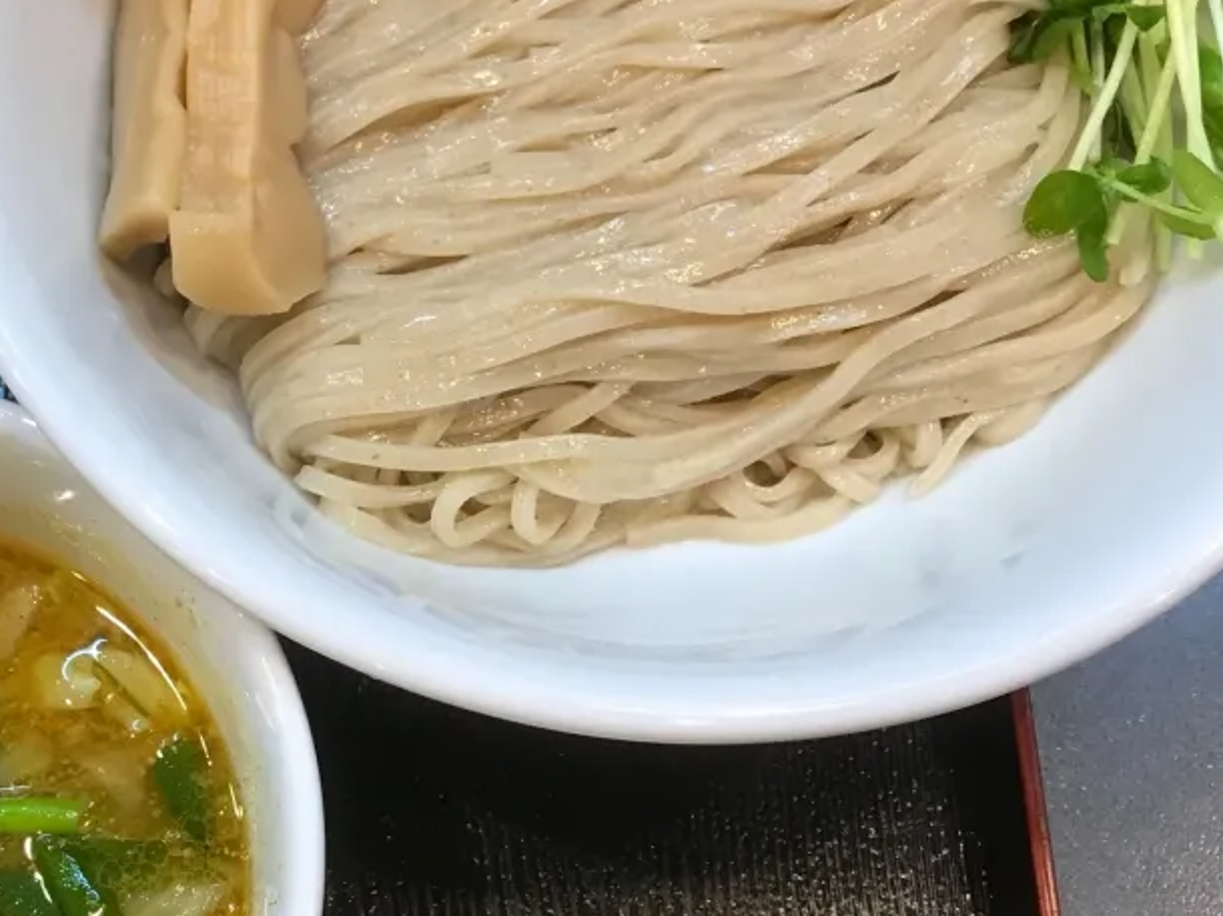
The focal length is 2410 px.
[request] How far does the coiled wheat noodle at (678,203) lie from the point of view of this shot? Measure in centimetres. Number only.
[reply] 40.0
